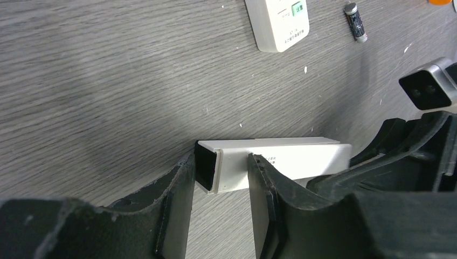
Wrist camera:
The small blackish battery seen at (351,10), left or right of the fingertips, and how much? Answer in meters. Close to 0.115 m right.
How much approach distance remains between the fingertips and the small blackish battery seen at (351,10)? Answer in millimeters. The small blackish battery seen at (351,10) is 134 mm ahead.
